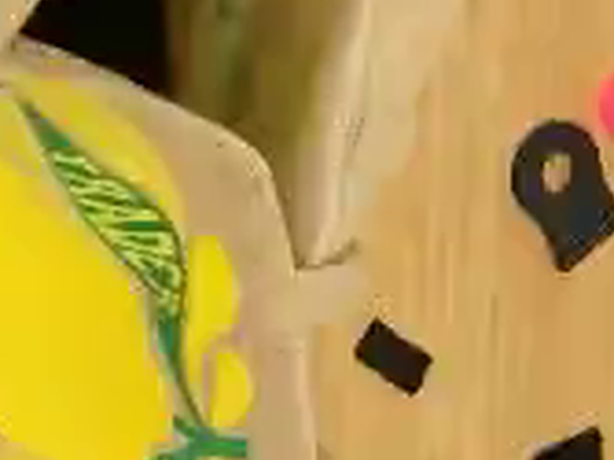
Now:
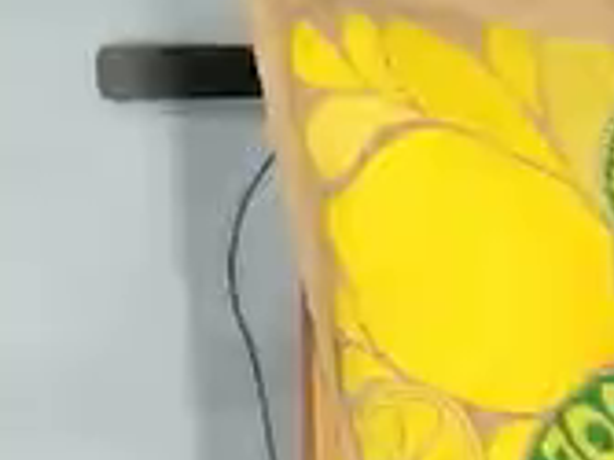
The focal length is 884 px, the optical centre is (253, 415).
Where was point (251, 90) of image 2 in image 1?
hidden
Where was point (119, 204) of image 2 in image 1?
out of view
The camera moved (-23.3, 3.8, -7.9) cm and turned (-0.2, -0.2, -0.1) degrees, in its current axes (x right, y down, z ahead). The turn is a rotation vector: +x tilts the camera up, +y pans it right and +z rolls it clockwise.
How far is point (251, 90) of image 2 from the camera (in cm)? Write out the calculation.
Same point in image 1: hidden, so can't triangulate
Estimated depth: about 118.2 cm
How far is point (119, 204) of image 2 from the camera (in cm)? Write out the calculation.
Same point in image 1: out of view, so can't triangulate
Estimated depth: about 120.8 cm
